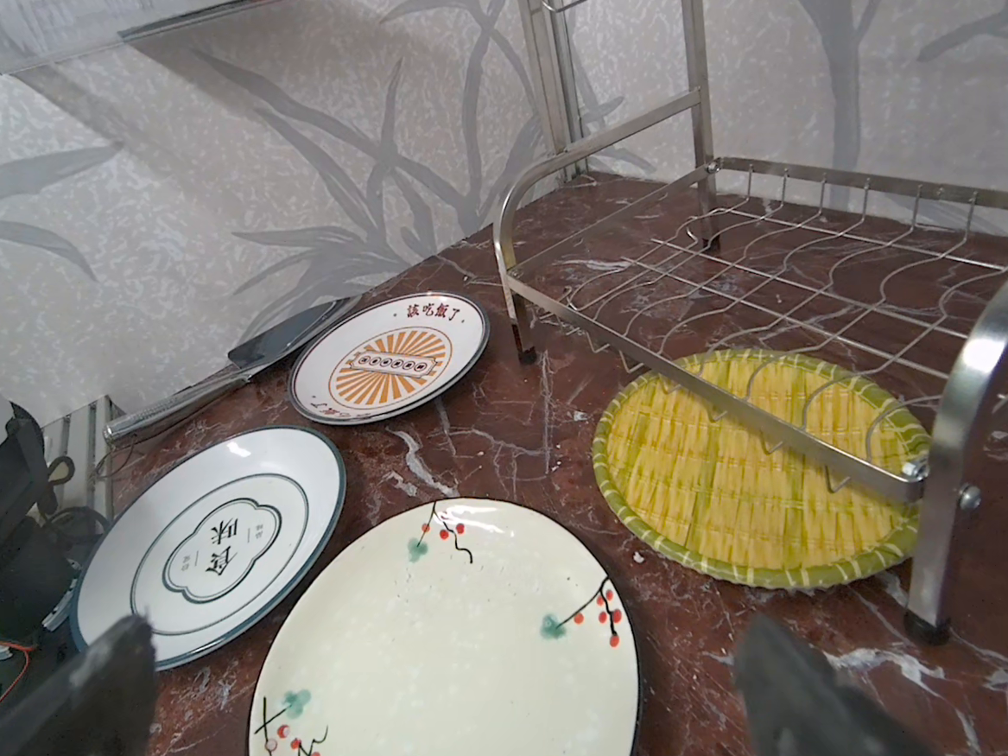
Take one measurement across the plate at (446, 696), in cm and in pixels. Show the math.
True size ≈ 19.7 cm
Edges: (265, 661), (637, 661)
Apparent size = 637 - 265 = 372 px
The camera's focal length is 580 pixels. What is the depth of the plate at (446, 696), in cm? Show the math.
Depth = focal length * true size / apparent size = 580 * 19.7 / 372 = 30.7 cm
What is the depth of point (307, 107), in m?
0.730
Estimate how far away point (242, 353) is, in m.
0.635
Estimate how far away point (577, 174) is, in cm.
92.3
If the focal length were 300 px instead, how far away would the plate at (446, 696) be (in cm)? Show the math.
Depth = focal length * true size / apparent size = 300 * 19.7 / 372 = 15.9 cm
